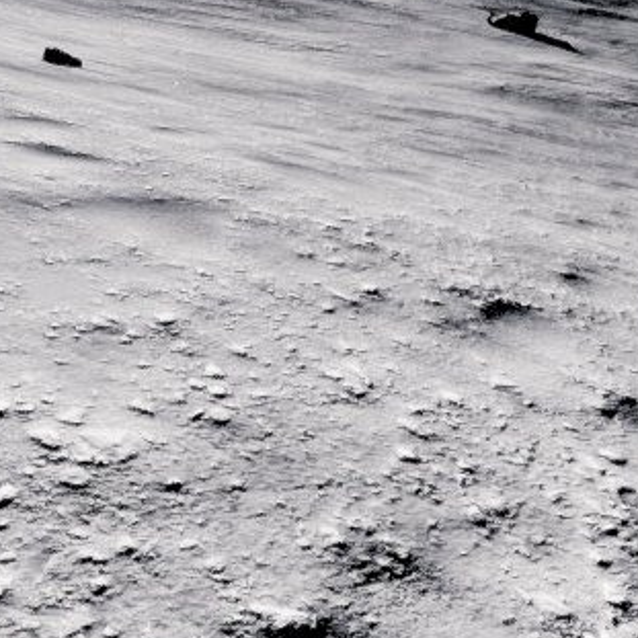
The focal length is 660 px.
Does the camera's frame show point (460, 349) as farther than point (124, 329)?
Yes

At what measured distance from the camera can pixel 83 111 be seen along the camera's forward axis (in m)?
6.23

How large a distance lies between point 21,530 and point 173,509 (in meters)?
0.37

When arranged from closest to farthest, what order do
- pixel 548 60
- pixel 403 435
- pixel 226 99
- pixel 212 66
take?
pixel 403 435 → pixel 226 99 → pixel 212 66 → pixel 548 60

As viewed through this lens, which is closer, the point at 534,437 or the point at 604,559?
the point at 604,559

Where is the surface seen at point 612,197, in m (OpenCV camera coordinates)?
(4.33, -1.84, 9.66)

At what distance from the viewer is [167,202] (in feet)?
13.6

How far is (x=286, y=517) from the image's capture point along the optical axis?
187cm

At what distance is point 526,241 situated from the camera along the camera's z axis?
19.0ft

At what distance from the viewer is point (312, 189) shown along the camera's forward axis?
5538 mm

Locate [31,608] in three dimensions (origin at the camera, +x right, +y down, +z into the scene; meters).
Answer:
(-0.58, 0.57, 1.40)

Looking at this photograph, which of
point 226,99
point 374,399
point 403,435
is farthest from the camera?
point 226,99

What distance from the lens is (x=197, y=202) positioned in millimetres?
4304

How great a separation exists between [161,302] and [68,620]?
164 cm

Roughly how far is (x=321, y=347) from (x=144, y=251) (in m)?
1.10

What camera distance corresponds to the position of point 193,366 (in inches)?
97.0

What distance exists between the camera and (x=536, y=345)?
3.62 m

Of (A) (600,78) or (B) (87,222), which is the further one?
(A) (600,78)

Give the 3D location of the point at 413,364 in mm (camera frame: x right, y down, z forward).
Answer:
(421, 182, 3014)

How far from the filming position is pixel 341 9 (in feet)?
111

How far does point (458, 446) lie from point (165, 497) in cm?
116

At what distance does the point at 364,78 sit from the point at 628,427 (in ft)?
52.9

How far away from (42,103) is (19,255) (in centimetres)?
392
